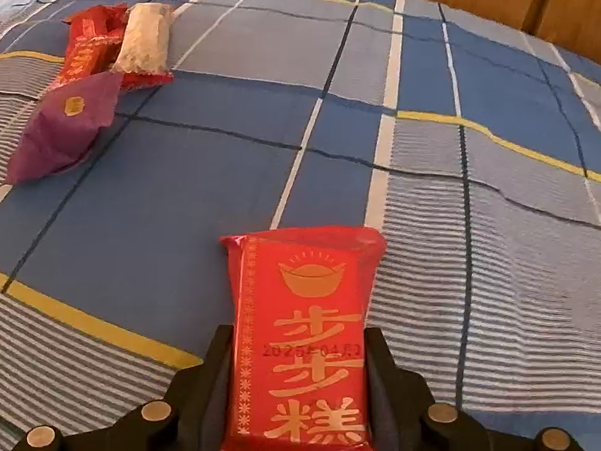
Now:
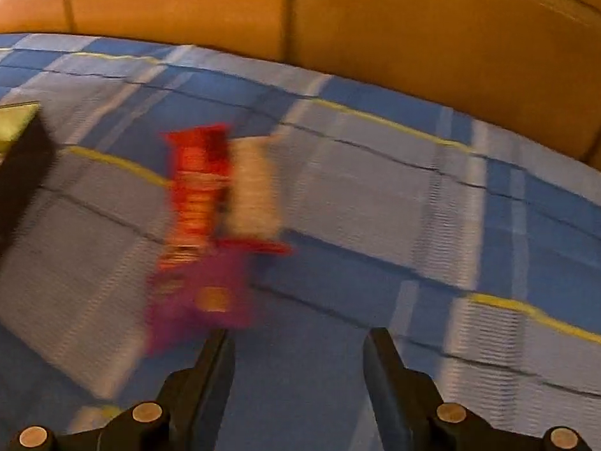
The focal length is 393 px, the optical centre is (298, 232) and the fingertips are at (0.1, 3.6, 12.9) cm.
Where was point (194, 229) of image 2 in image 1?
[74, 75]
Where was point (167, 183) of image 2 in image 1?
[62, 59]
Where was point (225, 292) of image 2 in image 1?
[88, 102]
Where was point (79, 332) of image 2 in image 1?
out of view
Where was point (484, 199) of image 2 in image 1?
[405, 41]
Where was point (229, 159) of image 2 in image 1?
[121, 26]
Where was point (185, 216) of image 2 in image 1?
[68, 69]
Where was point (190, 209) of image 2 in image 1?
[73, 62]
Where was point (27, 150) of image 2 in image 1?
out of view
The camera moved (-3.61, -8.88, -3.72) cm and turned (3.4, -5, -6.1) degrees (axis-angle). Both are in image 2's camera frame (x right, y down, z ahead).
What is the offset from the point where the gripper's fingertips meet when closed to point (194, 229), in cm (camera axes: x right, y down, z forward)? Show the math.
Same point in image 1: (74, 75)
Lens distortion: too large to triangulate
Estimated depth ~ 23.7 cm
Right of the camera = (x - centre x) * depth / focal length = (194 - 298) * 23.7 / 393 = -6.3 cm
Down from the camera = (y - centre y) * depth / focal length = (229 - 232) * 23.7 / 393 = -0.2 cm
Offset = (right, down, depth) - fingertips = (-6.3, -0.2, 23.7) - (0.1, 3.6, 12.9) = (-6.4, -3.8, 10.8) cm
Between the fingers? no
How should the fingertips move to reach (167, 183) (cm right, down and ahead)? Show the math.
Same point in image 1: (62, 59)
Lens distortion: too large to triangulate
Estimated depth ~ 28.0 cm
Right of the camera ~ -9.8 cm
Down from the camera ~ -3.7 cm
Offset = (right, down, depth) - fingertips = (-9.8, -3.7, 28.0) - (0.1, 3.6, 12.9) = (-9.9, -7.3, 15.1) cm
Between the fingers? no
